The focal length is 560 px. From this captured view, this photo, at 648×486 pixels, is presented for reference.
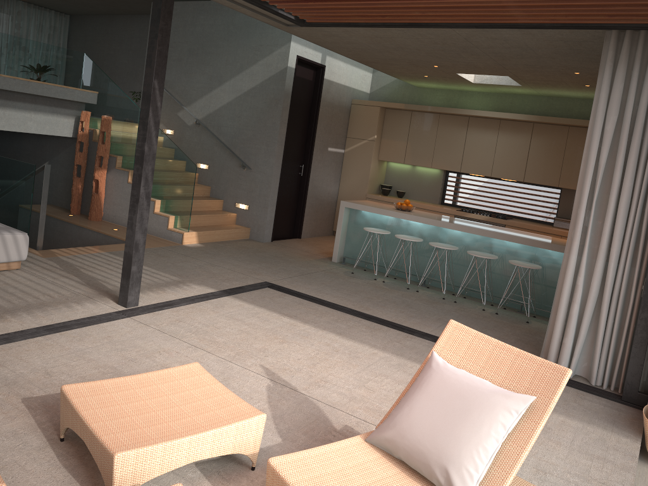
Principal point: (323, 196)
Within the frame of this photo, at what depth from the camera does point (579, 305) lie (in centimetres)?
469

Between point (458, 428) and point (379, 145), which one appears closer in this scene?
point (458, 428)

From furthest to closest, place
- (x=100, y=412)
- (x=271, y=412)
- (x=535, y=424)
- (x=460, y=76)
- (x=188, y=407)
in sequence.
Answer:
(x=460, y=76) → (x=271, y=412) → (x=188, y=407) → (x=100, y=412) → (x=535, y=424)

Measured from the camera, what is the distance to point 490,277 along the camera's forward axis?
7062mm

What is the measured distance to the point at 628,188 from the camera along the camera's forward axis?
450 centimetres

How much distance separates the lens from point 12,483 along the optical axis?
2.45 m

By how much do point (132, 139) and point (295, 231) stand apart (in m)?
3.07

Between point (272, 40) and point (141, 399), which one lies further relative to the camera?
point (272, 40)

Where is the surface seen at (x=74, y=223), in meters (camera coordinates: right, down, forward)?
(-3.67, 0.40, 8.23)

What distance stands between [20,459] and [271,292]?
3.58 meters

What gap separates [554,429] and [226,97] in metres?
7.10

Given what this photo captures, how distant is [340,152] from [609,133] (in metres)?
6.03

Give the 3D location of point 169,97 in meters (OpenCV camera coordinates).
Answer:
(-2.75, -1.75, 9.98)

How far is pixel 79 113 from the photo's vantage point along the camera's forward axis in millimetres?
8945

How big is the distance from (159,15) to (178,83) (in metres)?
5.36

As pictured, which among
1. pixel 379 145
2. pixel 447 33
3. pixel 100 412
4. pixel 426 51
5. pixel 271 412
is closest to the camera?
pixel 100 412

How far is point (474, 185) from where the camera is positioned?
9857 mm

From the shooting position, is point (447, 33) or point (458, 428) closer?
point (458, 428)

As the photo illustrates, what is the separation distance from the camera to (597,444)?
364cm

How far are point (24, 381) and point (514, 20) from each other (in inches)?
162

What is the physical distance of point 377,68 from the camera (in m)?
8.73

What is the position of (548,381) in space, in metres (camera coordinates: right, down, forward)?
(1.02, 0.84, 2.53)

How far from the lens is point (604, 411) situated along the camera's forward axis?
165 inches
